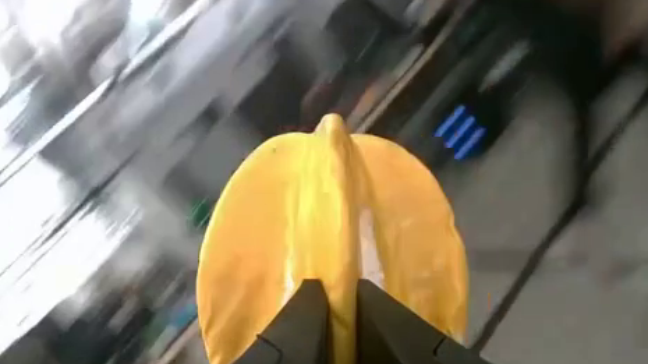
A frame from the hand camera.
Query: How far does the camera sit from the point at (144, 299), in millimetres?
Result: The camera is 3227 millimetres from the point at (144, 299).
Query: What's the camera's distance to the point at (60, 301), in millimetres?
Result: Looks like 3113 millimetres.
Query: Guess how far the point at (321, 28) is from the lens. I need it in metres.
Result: Roughly 3.575 metres from the viewpoint.
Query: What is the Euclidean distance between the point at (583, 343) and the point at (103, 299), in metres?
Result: About 2.997 metres apart.
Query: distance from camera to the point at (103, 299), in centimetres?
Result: Around 317.8 centimetres.
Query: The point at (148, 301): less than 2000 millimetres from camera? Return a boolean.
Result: false
